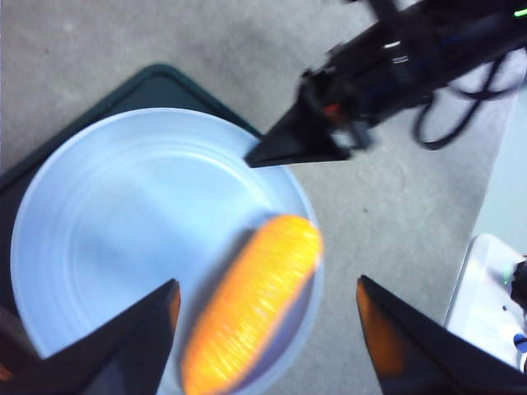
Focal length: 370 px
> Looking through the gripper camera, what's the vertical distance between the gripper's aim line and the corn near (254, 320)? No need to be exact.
Down by 4 inches.
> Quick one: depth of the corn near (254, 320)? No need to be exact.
~10 inches.
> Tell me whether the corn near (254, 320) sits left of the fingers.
Yes.
